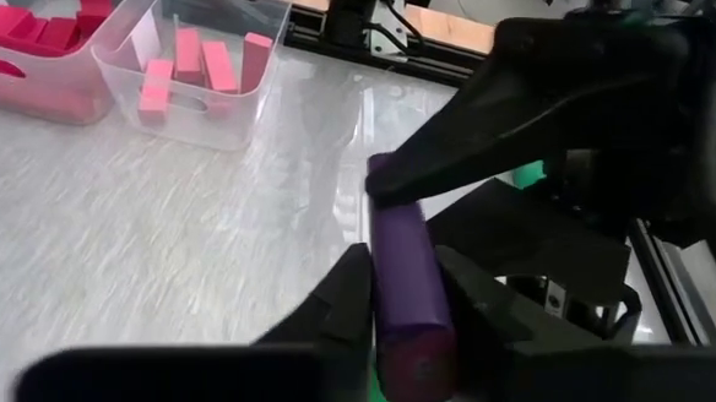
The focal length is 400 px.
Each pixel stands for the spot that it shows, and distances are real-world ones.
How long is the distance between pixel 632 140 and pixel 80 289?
13.62 inches

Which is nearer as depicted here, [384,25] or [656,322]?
[656,322]

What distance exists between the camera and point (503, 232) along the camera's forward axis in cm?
13.3

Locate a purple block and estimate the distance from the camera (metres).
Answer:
[407, 289], 0.083 metres

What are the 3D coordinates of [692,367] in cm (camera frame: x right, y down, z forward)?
(2.9, 1.5, 3.5)

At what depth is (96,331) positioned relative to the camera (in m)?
0.279

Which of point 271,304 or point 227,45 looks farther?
point 227,45

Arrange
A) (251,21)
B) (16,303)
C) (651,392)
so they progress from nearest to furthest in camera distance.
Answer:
1. (651,392)
2. (16,303)
3. (251,21)

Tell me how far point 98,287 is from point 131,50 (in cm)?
23.0

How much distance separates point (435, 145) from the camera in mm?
114

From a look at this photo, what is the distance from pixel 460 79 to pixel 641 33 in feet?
1.565

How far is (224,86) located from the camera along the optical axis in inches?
16.27

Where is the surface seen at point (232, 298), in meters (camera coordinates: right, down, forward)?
(-0.100, 0.077, 0.316)

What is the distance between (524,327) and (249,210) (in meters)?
0.327

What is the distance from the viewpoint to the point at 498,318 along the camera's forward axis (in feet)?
0.221

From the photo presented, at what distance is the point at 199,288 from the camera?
1.030 ft

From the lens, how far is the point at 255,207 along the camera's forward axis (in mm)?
368

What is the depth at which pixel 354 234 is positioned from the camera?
1.237 feet
